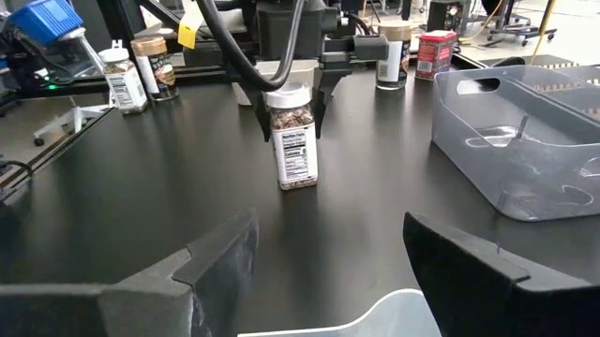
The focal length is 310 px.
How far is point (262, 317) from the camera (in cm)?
20.9
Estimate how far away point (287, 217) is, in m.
0.299
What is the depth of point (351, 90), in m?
0.600
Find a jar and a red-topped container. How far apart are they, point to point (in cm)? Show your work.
Jar: pixel (288, 101), depth ≈ 28.2 cm
Red-topped container: pixel (438, 40), depth ≈ 57.8 cm
Offset across the image ≈ 33.1 cm
Depth offset = 57.8 - 28.2 = 29.6 cm
Distance = sqrt(offset across the image^2 + depth offset^2) = sqrt(33.1^2 + 29.6^2) = 44.4 cm
